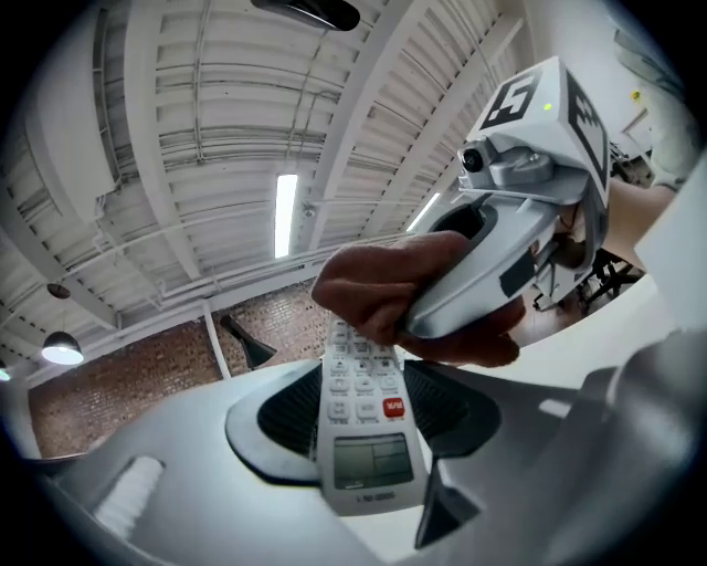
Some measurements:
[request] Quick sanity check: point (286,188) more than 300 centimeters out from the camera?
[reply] No.
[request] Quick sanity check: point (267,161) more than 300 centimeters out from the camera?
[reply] No.
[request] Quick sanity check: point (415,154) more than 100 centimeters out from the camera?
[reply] Yes.
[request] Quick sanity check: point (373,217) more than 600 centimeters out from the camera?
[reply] No.
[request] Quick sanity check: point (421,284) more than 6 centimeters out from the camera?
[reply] Yes.
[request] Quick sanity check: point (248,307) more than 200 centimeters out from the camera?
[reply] Yes.
